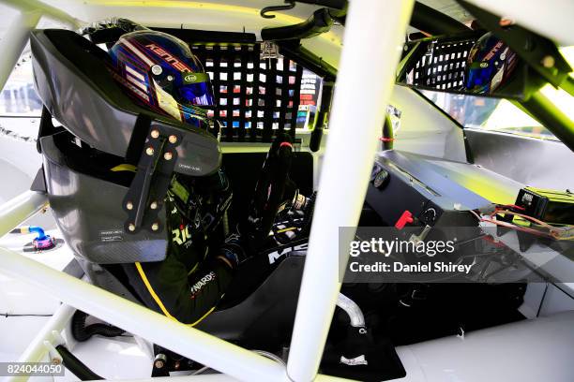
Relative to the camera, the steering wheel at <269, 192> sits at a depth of 56.1 inches.
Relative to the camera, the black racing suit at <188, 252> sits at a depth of 44.7 inches.
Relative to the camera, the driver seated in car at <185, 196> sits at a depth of 45.3 inches.
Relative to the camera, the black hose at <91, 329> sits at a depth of 60.5 inches.
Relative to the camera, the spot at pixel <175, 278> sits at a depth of 40.6 inches.
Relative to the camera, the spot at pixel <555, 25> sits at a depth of 20.9 inches.
